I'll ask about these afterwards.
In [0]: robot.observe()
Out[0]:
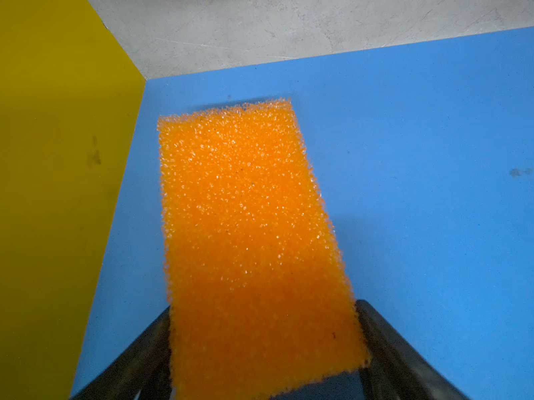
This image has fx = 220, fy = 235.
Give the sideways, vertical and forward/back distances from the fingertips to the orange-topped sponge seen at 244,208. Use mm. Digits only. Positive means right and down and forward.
[-8, -37, 23]
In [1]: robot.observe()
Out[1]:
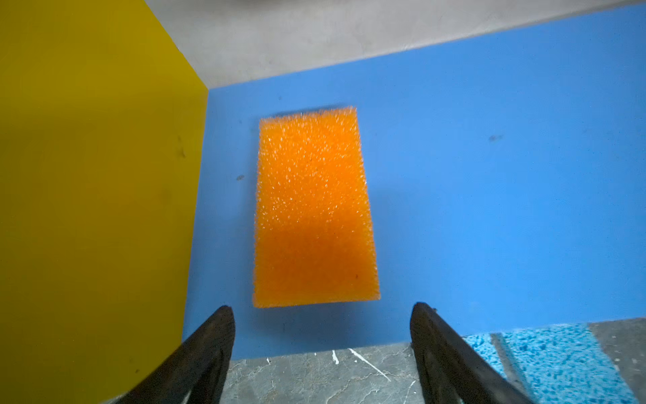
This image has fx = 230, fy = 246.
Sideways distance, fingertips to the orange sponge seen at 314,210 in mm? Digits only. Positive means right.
-3
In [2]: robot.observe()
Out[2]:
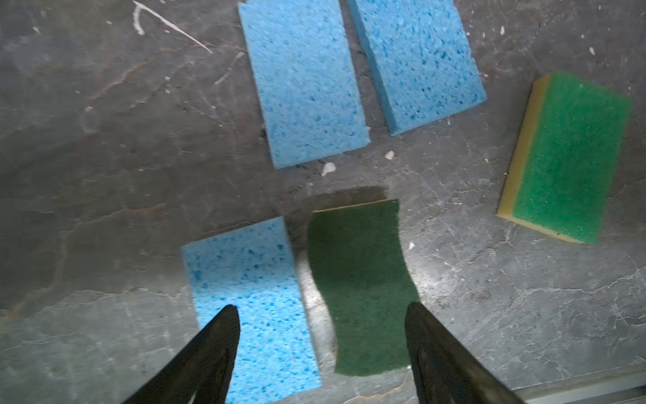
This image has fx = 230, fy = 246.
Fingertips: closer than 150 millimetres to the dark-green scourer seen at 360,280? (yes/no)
yes
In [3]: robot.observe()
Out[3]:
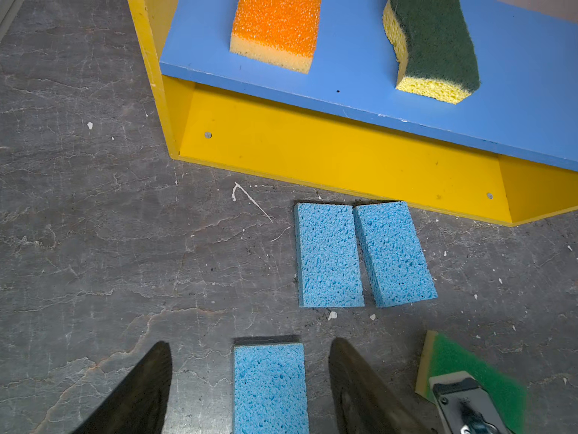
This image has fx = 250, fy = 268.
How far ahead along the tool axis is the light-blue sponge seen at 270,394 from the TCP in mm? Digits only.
90
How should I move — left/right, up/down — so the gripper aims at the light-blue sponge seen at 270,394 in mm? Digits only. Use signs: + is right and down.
[20, 179]
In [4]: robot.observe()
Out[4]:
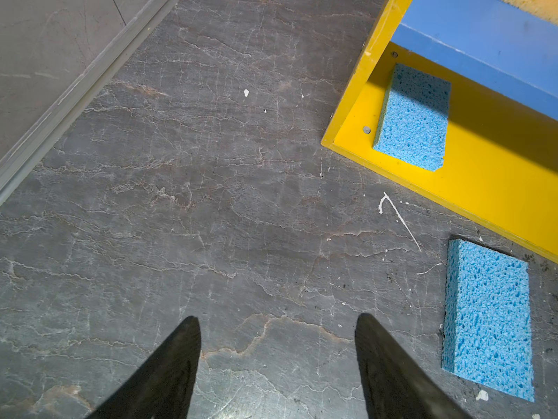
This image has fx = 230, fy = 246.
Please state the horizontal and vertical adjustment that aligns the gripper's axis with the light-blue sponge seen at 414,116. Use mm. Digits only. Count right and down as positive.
[162, -45]
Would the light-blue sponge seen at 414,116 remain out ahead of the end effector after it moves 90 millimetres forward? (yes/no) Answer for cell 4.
yes
